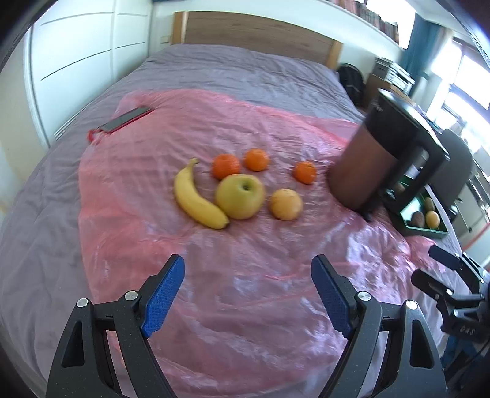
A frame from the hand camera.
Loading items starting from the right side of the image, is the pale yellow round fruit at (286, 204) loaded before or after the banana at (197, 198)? Before.
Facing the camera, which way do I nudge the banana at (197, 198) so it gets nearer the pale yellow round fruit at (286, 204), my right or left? Left.
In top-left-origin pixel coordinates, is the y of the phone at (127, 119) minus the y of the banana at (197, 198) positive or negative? Negative.
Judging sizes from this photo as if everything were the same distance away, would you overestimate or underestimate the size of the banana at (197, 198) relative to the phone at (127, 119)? Overestimate.
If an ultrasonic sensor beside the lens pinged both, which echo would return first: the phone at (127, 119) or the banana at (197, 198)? The banana.
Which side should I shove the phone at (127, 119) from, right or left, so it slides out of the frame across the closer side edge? Right.
